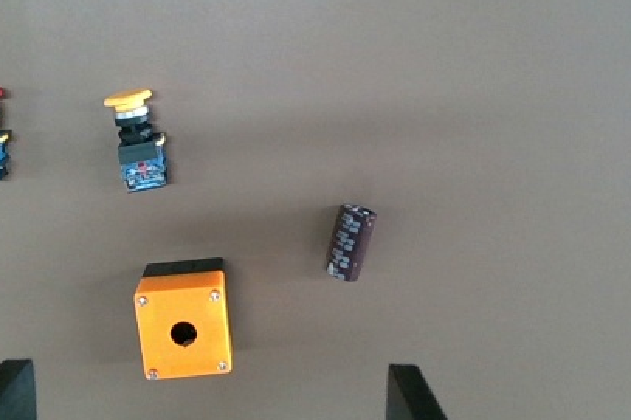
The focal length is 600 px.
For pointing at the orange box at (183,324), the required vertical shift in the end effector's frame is down.
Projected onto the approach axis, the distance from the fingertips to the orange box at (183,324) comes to 32.4 centimetres.
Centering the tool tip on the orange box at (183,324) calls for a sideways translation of 4.7 centimetres left.
